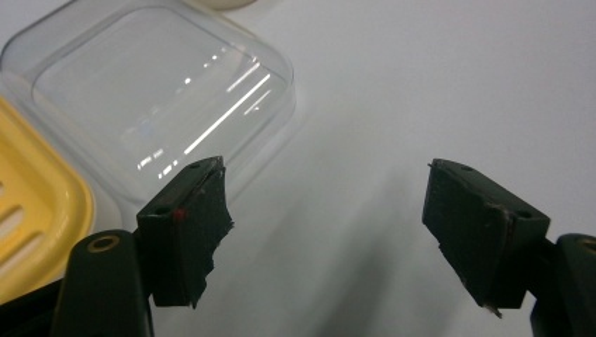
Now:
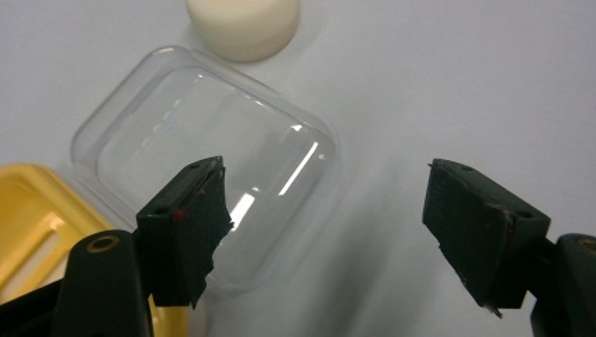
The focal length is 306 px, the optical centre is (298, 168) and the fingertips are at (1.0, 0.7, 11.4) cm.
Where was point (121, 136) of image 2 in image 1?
[68, 62]
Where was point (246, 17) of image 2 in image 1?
out of view
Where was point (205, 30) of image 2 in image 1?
out of view
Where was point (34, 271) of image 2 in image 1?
out of view
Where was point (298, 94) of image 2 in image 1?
[268, 36]
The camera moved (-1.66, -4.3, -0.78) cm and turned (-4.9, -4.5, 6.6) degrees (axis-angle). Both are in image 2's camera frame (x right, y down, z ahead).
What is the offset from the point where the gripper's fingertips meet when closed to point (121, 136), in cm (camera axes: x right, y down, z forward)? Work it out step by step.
In image 1: (68, 62)
Lens distortion: small
Without the rotation = (68, 62) rotated by (4.9, 4.5, -6.6) degrees = (86, 64)
Parallax in y = 64 − 136 = -72 px
Pixels from centre = 64 − 168 = -104 px
Depth = (focal length × move down − pixels from centre × move ahead) ÷ parallax = (306 × (-4.3) − (-104) × (-0.78)) ÷ (-72) = (-1315.8 − 81.12) ÷ (-72) = -1396.92 ÷ (-72) = 19.4 cm
Right of the camera = (x − centre x) × depth ÷ focal length = (121 − 298) × 19.4 ÷ 306 = -11.2 cm
Down from the camera = (y − centre y) × depth ÷ focal length = (136 − 168) × 19.4 ÷ 306 = -2.0 cm
From the fingertips = (right, down, depth) − fingertips = (-11.2, -2.0, 19.4) − (1.0, 0.7, 11.4) = (-12.2, -2.7, 8.0) cm
Would the fingertips close on that exact spot? no
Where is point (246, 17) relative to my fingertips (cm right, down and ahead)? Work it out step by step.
In image 1: out of view, so can't triangulate
Estimated depth ≈ 15.9 cm
Right of the camera = (x − centre x) × depth ÷ focal length = (246 − 298) × 15.9 ÷ 306 = -2.7 cm
Down from the camera = (y − centre y) × depth ÷ focal length = (17 − 168) × 15.9 ÷ 306 = -7.8 cm
From the fingertips = (right, down, depth) − fingertips = (-2.7, -7.8, 15.9) − (1.0, 0.7, 11.4) = (-3.7, -8.5, 4.5) cm
Would the fingertips close on that exact spot? no
